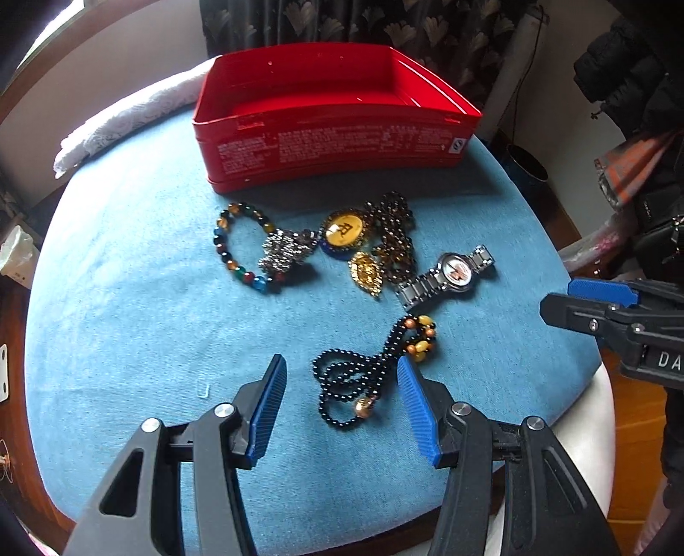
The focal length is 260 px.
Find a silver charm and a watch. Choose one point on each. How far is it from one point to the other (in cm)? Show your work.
Silver charm: at (286, 248), depth ≈ 15.8 cm
Watch: at (454, 271), depth ≈ 17.2 cm
Offset in the image plane ≈ 11.4 cm
Depth offset = 17.2 - 15.8 = 1.4 cm
Straight-line distance = √(offset in the image plane² + depth offset²) = √(11.4² + 1.4²) = 11.5 cm
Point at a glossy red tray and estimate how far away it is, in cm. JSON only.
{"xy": [302, 109], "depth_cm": 14.5}
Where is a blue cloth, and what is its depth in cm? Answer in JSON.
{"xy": [139, 317], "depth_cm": 14.2}
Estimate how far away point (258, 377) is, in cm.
13.8
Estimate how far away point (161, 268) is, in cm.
15.9
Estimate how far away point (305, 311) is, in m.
0.16
